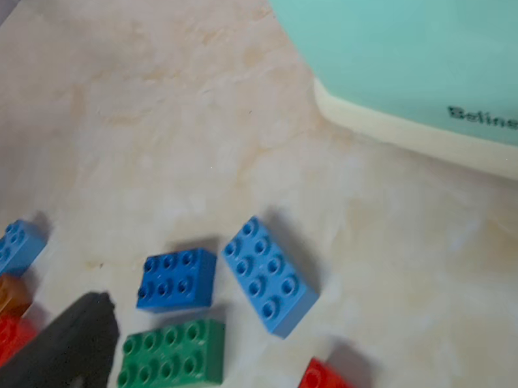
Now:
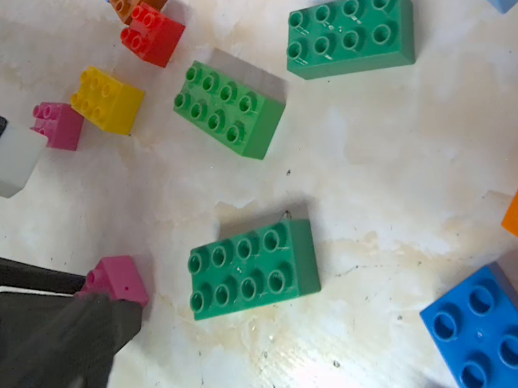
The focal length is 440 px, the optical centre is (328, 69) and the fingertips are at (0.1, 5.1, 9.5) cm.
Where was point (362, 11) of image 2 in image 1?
[179, 340]
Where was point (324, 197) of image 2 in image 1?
out of view
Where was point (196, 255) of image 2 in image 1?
out of view
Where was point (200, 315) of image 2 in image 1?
out of view
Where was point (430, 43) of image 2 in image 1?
[235, 364]
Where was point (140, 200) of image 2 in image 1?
out of view
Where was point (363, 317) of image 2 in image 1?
out of view
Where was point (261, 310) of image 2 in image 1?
out of view
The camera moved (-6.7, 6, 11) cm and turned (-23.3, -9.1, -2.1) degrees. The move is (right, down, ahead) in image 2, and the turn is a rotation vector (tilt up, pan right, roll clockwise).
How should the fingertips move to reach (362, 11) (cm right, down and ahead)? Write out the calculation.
In image 1: (179, 340)
Lens distortion: small, but non-square pixels can throw off triangulation
Estimated depth: about 22.4 cm
Right of the camera: about 1.7 cm
Down from the camera: about -2.8 cm
From the fingertips = (right, down, depth) - fingertips = (1.7, -2.8, 22.4) - (0.1, 5.1, 9.5) = (1.6, -7.9, 12.9) cm
If I closed now, would that point be between the fingertips? no
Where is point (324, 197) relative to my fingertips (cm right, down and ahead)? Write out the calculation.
In image 1: out of view, so can't triangulate
Estimated depth: about 22.8 cm
Right of the camera: about -0.2 cm
Down from the camera: about 6.2 cm
From the fingertips = (right, down, depth) - fingertips = (-0.2, 6.2, 22.8) - (0.1, 5.1, 9.5) = (-0.3, 1.1, 13.3) cm
If I closed now, would that point be between the fingertips? no
